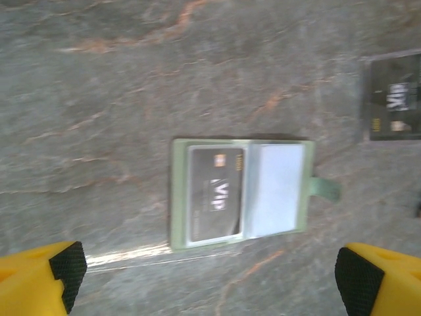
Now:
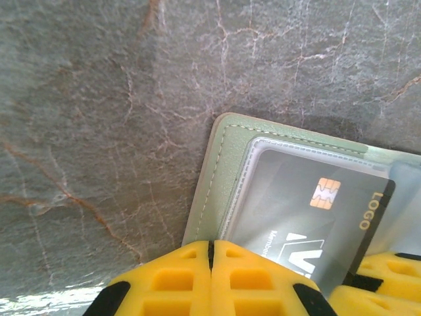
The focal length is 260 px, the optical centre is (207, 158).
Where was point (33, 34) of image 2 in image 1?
[115, 128]
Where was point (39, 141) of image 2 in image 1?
[118, 158]
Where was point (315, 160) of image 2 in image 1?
[215, 150]
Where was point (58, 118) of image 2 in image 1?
[123, 150]
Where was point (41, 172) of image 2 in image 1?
[119, 168]
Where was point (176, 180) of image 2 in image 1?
[163, 166]
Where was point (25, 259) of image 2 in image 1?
[116, 202]
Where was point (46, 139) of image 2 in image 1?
[120, 157]
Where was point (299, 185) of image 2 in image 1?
[212, 161]
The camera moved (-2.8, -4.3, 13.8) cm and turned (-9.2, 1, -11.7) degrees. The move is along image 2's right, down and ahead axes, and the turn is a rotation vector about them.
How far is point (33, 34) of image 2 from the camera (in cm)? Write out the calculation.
Match in image 1: (115, 128)
Lens distortion: small
Corrected for the turn = (115, 128) rotated by (9.2, -1, 11.7) degrees = (119, 65)
Parallax in x = 119 - 33 = 86 px
Pixels from centre = 119 - 207 = -88 px
Depth = (focal length * move right - pixels from centre * move ahead) / parallax = (260 * (-2.8) - (-88) * 13.8) / 86 = (-728 - (-1214.4)) / 86 = 486.4 / 86 = 5.7 cm
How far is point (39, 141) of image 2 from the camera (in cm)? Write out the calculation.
Match in image 1: (118, 158)
Lens distortion: small
Corrected for the turn = (118, 158) rotated by (9.2, -1, 11.7) degrees = (117, 97)
Parallax in x = 117 - 39 = 78 px
Pixels from centre = 117 - 207 = -90 px
Depth = (focal length * move right - pixels from centre * move ahead) / parallax = (260 * (-2.8) - (-90) * 13.8) / 78 = (-728 - (-1242)) / 78 = 514 / 78 = 6.6 cm
